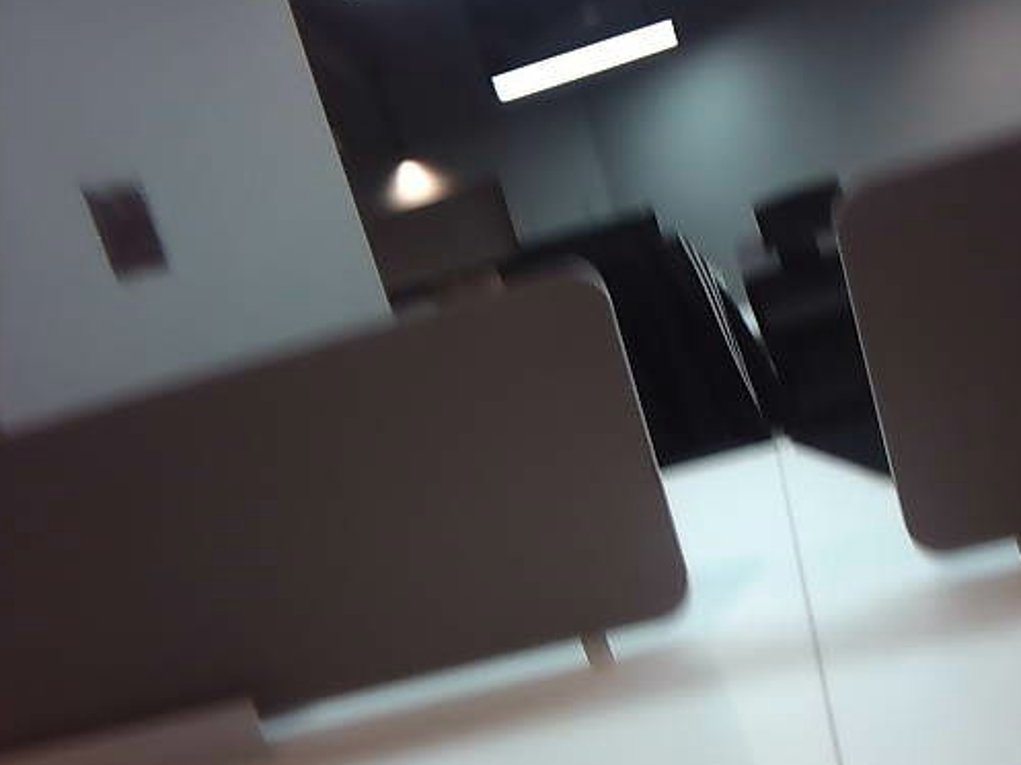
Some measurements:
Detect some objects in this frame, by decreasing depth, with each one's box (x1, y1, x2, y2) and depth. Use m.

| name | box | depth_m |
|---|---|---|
| ceiling light | [493, 21, 678, 103] | 5.222 |
| black office chair | [746, 181, 890, 473] | 2.948 |
| black office chair | [501, 212, 772, 467] | 2.833 |

